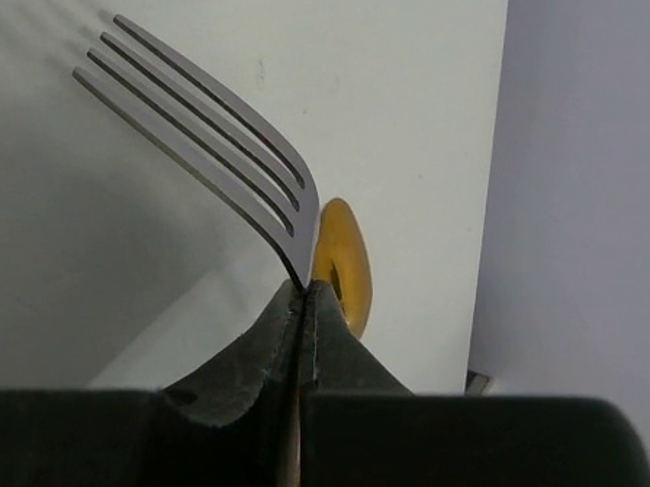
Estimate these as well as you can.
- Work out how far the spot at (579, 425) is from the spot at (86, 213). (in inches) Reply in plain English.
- In the real scene, the spot at (579, 425) and the spot at (86, 213) are separated by 4.2 inches, point to point.
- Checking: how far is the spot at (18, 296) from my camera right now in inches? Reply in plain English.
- The spot at (18, 296) has a depth from the camera of 4.3 inches.
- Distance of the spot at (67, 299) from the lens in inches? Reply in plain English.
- The distance between the lens and the spot at (67, 299) is 4.7 inches.
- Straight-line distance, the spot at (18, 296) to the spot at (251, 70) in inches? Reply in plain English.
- Straight-line distance, the spot at (18, 296) to the spot at (251, 70): 3.0 inches.
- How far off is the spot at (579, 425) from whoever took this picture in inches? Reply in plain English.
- The z-distance from the camera to the spot at (579, 425) is 1.3 inches.
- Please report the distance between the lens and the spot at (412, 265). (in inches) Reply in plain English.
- The spot at (412, 265) lies at roughly 10.8 inches from the camera.
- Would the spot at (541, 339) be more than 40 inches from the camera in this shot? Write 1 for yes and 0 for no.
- 0
